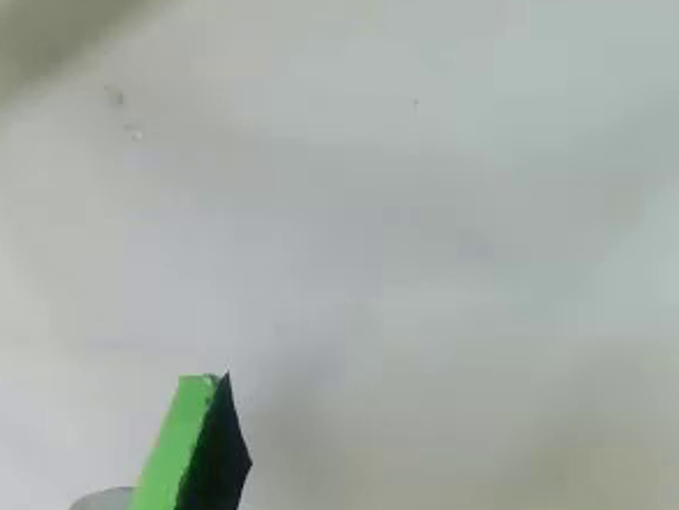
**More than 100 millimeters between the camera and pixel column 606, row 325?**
yes

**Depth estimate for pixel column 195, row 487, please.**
Estimated at 11.9 centimeters.

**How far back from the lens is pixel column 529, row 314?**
I'd estimate 23.2 centimeters.

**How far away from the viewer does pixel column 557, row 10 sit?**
22.7 centimeters, roughly.

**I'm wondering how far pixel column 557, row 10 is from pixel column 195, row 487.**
About 17.2 centimeters, straight-line.

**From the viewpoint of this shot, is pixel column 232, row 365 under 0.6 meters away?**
yes

